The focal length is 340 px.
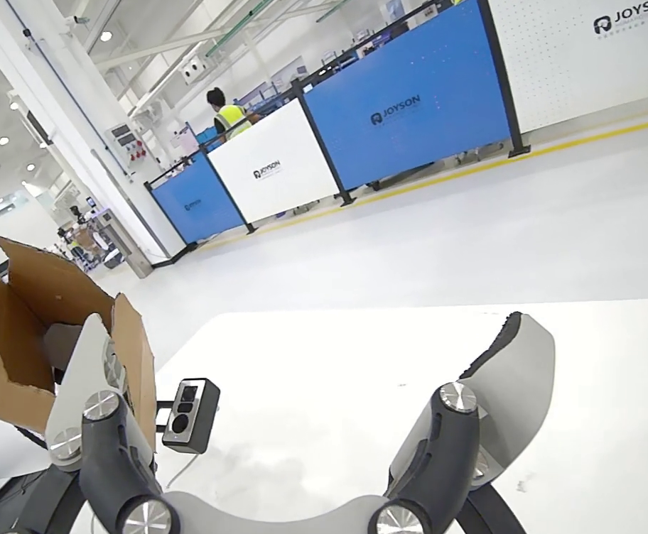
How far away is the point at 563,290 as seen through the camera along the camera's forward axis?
133.5cm

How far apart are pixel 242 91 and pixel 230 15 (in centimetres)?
99.0

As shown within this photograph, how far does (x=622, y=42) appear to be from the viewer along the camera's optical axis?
197.7 cm

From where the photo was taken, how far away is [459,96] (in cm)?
248.2

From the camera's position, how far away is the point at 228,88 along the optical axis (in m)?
5.141

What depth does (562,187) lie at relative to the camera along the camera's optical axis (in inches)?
76.30

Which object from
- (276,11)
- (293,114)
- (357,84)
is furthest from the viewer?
(276,11)

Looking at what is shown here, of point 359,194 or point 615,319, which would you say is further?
point 359,194

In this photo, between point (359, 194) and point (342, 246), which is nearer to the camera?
point (342, 246)

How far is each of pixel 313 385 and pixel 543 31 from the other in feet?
8.481

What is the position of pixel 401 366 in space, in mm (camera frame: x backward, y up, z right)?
(-441, -132, 93)

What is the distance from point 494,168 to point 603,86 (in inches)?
29.12

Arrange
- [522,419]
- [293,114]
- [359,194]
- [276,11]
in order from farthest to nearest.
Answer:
[276,11] > [359,194] > [293,114] > [522,419]

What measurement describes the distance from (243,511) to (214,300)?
263.6 centimetres

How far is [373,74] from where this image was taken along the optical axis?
2.624m

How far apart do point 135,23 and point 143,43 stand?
0.251 metres

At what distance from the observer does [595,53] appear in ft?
6.747

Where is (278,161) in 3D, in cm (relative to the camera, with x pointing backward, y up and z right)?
(-338.8, 101.1, -49.8)

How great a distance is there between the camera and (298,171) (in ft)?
11.047

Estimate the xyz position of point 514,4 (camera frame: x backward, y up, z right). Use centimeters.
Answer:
(-207.7, 151.6, 109.3)

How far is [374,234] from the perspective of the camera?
254.2cm

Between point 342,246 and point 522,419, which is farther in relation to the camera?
point 342,246

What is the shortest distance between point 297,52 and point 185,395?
5.190m
